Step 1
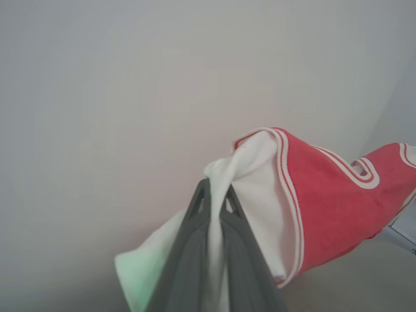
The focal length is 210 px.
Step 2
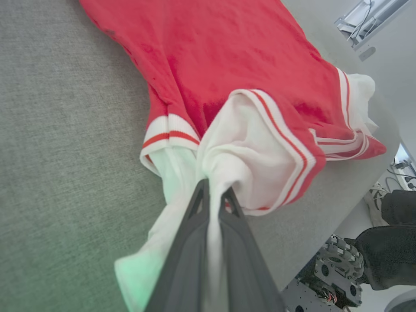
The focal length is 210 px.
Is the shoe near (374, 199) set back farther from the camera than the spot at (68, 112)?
Yes.
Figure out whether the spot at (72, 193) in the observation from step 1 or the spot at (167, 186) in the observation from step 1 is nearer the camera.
The spot at (72, 193) in the observation from step 1.
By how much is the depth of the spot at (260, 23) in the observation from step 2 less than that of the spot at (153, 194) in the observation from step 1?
78 millimetres.
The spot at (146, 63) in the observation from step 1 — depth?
Approx. 257 millimetres.
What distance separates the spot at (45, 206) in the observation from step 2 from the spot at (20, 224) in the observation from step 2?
Approx. 12 millimetres.
